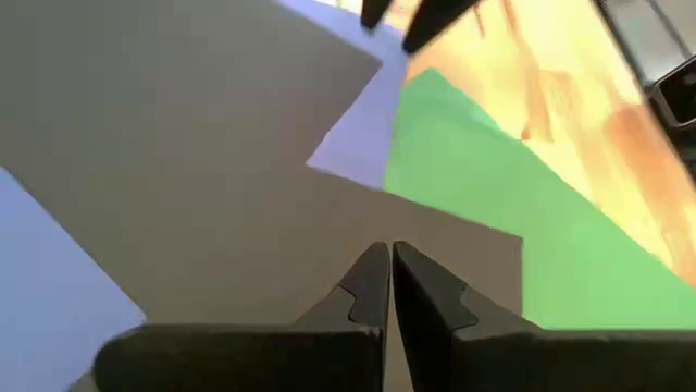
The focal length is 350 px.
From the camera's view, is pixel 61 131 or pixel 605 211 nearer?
pixel 61 131

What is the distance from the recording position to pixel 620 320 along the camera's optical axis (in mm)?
185

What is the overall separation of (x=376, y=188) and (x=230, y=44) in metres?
0.12

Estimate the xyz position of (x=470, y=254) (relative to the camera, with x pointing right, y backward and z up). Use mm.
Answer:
(61, -180, -28)

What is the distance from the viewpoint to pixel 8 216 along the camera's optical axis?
13.4 centimetres

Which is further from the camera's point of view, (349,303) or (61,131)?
(61,131)

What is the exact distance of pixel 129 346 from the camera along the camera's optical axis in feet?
0.11

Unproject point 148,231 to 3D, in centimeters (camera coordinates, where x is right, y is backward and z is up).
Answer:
(-8.4, -14.5, -1.3)

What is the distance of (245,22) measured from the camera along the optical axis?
0.684 feet

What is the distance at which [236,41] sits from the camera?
20.0 centimetres

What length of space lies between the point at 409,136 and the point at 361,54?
64mm

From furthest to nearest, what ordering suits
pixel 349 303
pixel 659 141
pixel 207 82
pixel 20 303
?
1. pixel 659 141
2. pixel 207 82
3. pixel 20 303
4. pixel 349 303

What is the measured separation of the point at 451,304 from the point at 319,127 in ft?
0.46

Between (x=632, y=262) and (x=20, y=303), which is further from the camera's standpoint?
(x=632, y=262)

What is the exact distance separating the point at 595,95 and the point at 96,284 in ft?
1.10

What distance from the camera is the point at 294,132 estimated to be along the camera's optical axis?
18.5 cm

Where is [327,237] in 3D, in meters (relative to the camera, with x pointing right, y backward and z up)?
(-0.011, -0.164, -0.018)

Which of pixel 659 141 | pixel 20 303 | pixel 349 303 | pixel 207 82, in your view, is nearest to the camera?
pixel 349 303

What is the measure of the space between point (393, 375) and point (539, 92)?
219 millimetres

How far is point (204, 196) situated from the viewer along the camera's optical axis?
0.16m

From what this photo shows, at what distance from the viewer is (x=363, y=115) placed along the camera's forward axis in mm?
201

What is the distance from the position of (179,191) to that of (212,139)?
3.0 centimetres

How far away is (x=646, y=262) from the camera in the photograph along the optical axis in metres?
0.21
